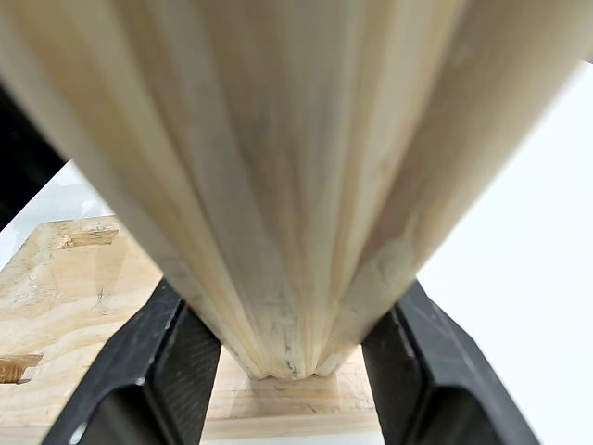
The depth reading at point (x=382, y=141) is 10.0 centimetres.
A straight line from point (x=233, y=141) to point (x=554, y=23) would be 11.0 centimetres long.
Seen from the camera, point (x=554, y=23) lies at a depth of 8.7 centimetres.
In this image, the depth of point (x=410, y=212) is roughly 12.0 centimetres.
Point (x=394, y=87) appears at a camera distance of 9.2 centimetres.
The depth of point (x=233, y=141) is 9.8 centimetres.
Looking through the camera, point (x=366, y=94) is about 9.2 centimetres away.
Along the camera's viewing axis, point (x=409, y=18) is 8.5 centimetres out.
